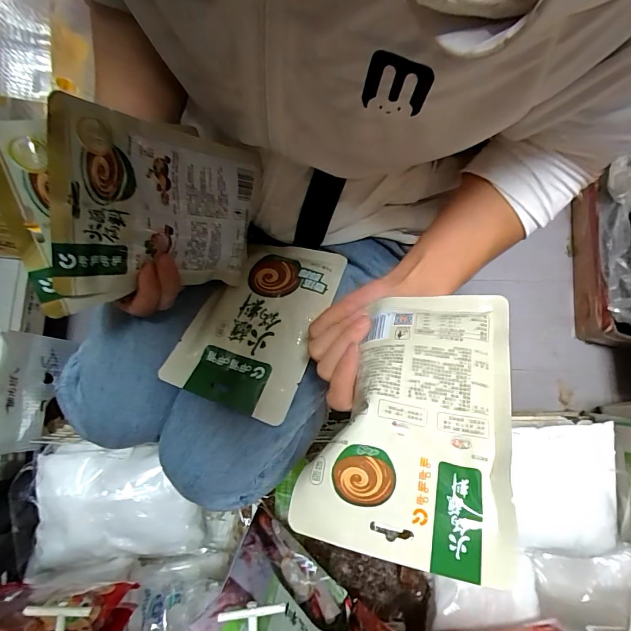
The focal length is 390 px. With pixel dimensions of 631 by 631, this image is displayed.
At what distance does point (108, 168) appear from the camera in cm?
26.7

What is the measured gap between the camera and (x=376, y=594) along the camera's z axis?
51.6 centimetres

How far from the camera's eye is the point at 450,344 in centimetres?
26.8

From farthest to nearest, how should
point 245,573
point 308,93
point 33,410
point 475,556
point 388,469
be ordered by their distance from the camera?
point 33,410, point 245,573, point 308,93, point 388,469, point 475,556

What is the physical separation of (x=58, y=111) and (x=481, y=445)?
32.8cm

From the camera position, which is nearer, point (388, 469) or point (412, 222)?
point (388, 469)

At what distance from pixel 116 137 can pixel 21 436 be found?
0.52m

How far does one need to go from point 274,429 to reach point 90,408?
17.2 centimetres

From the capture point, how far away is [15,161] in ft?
0.81

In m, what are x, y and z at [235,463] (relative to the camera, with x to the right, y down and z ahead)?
(-0.072, 0.135, 0.355)

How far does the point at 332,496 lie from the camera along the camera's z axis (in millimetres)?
237

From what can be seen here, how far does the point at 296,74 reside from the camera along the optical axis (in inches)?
10.14

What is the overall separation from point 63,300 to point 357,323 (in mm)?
210

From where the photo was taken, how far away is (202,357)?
374 mm

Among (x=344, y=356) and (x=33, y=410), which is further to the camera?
(x=33, y=410)

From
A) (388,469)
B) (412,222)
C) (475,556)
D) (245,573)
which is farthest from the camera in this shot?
(412,222)

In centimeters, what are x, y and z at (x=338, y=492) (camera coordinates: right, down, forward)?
(1.4, 10.7, 23.6)

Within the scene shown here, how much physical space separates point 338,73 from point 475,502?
271mm

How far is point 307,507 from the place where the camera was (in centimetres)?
23.9

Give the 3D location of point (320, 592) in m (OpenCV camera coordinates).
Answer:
(0.005, 0.295, 0.415)

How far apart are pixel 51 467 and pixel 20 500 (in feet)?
0.19

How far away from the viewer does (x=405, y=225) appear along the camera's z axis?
0.39 m

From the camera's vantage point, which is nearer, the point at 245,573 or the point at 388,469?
the point at 388,469
